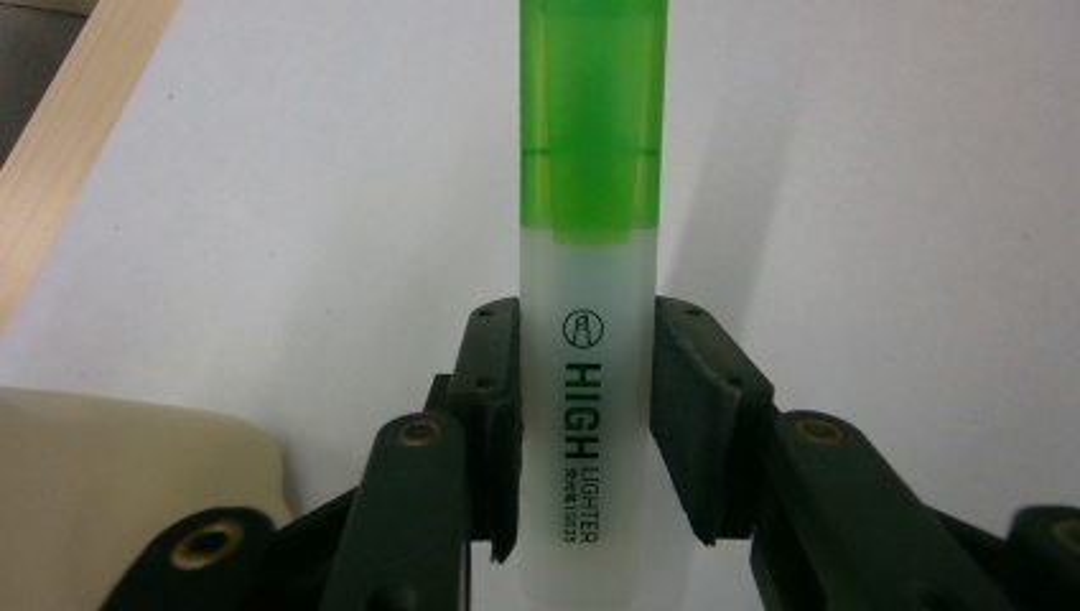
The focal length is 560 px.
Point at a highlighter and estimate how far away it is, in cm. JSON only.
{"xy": [594, 42], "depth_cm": 7.7}
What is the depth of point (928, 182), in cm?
16.8
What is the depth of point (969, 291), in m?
0.157
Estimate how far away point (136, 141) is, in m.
0.255
